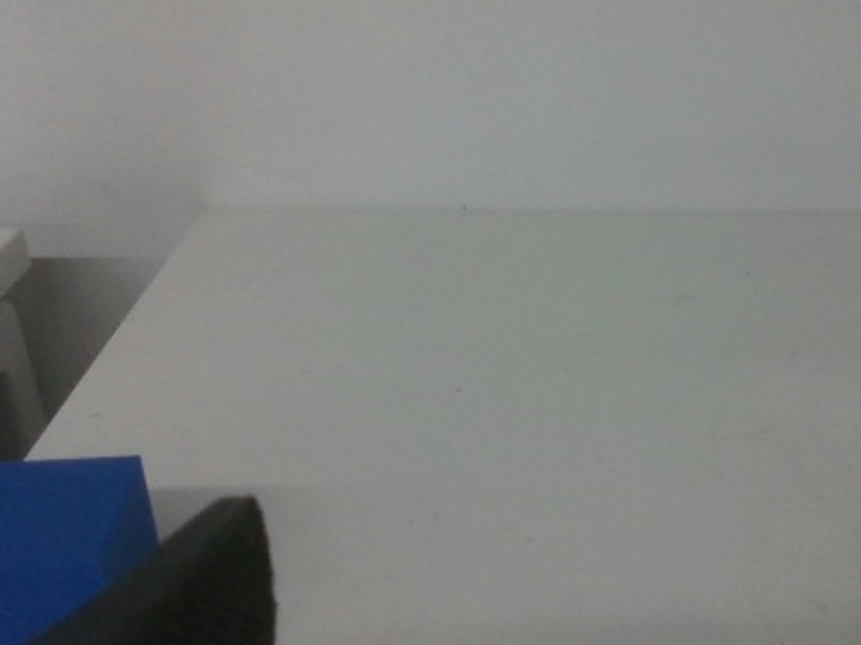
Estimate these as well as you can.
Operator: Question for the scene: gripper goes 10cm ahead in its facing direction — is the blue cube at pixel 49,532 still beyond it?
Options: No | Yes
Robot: Yes
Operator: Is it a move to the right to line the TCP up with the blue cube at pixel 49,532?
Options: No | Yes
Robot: No
